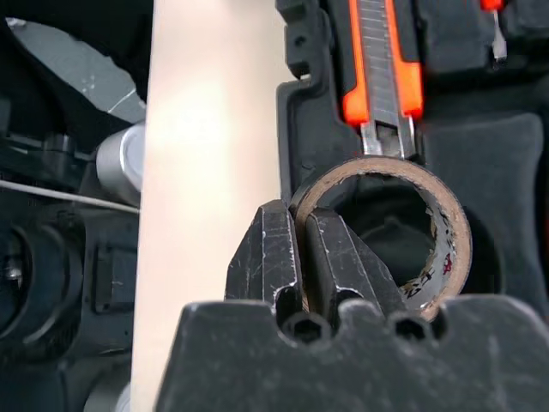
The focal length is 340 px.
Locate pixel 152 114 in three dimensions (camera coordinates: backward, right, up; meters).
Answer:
(-0.191, -0.068, 0.050)

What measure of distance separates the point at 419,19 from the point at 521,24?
3.3 cm

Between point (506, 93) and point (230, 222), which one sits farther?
point (230, 222)

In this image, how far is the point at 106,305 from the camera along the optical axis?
259 mm

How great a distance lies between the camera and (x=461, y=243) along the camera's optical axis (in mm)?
90

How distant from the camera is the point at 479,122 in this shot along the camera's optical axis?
0.372 feet

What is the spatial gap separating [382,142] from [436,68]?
3.5cm

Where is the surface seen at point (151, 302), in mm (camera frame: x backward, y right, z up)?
(-165, -60, -49)

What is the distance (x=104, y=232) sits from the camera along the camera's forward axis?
27.1 cm

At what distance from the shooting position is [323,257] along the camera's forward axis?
69 mm

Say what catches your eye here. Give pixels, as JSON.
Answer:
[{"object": "tape roll", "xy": [389, 232]}]

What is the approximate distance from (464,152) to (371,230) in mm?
41

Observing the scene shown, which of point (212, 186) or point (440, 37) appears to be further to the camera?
point (212, 186)

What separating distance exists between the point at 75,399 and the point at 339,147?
298 mm

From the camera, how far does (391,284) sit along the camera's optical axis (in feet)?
0.210

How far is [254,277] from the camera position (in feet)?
0.210

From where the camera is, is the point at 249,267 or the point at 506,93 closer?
the point at 249,267

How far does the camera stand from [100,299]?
25.5 cm
